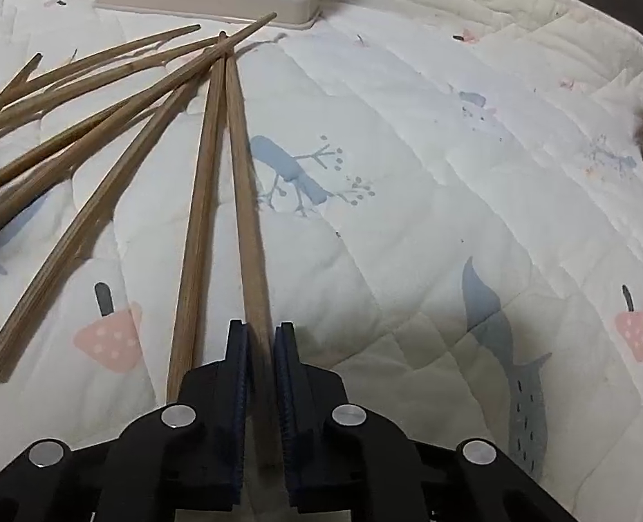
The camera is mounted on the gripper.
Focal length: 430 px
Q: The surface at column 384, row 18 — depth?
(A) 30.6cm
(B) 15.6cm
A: A
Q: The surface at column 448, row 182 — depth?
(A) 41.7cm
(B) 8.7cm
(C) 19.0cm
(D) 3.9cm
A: C
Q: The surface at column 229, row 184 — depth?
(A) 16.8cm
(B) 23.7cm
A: A
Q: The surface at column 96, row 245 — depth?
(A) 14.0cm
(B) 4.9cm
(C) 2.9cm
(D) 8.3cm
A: A
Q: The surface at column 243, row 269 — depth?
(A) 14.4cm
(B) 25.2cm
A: A
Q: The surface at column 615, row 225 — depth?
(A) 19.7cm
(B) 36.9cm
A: A
